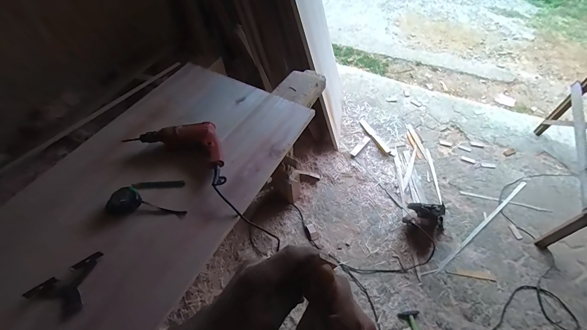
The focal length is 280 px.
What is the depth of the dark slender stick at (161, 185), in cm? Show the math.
Endpoints: (131, 186), (185, 183)
Physical span ~ 15.0 cm
Span in pixels = sqrt((185 - 131)**2 + (186 - 183)**2) = 54 px
Depth = focal length * physical span / span in pixels = 280 * 15.0 / 54 = 77.8 cm
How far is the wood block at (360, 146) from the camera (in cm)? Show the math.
Endpoints: (369, 137), (351, 156)
Physical span ~ 17.7 cm
Span in pixels = sqrt((369 - 351)**2 + (156 - 137)**2) = 26 px
Depth = focal length * physical span / span in pixels = 280 * 17.7 / 26 = 190.6 cm
